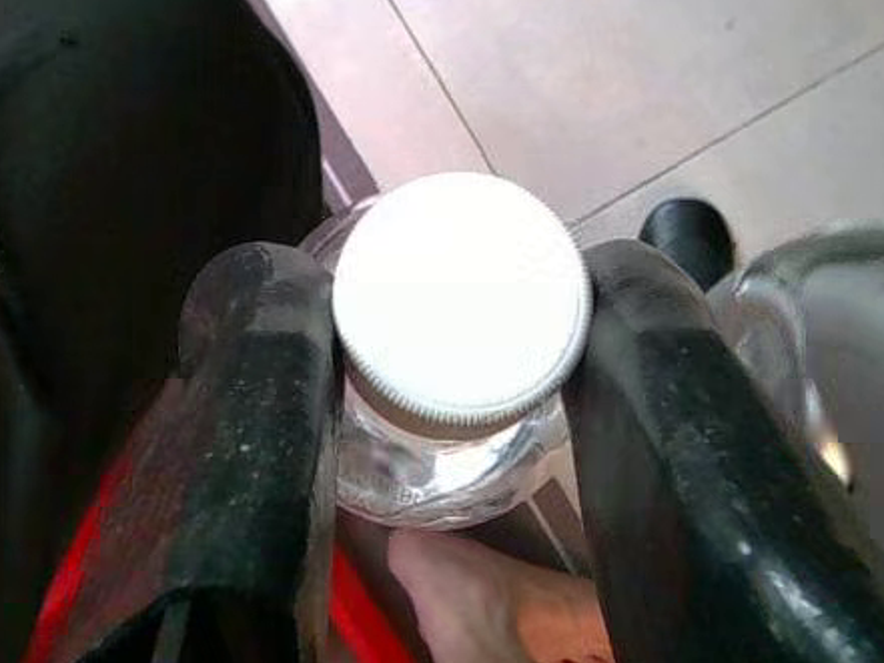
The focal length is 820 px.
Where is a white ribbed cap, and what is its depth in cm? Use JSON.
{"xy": [462, 285], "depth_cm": 8.7}
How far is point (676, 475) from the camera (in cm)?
6.1
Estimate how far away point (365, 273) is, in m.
0.089
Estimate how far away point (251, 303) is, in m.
0.085
